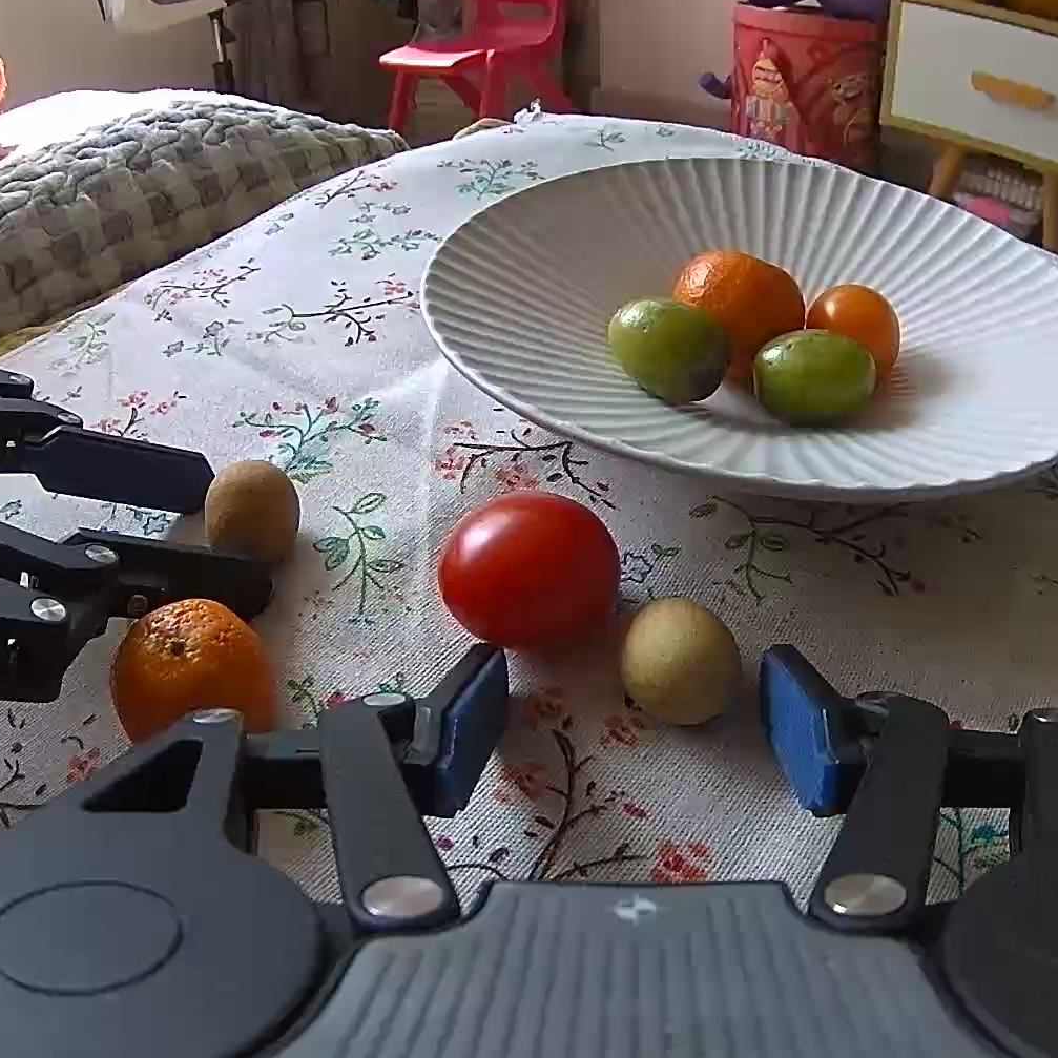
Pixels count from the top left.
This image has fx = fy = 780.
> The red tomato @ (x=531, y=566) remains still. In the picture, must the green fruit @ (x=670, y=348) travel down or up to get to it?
down
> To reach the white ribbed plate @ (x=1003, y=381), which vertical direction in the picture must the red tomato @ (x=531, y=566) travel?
up
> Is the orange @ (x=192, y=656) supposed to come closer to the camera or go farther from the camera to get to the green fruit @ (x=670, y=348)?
farther
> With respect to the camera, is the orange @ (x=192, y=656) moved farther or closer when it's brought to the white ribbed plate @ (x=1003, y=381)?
farther
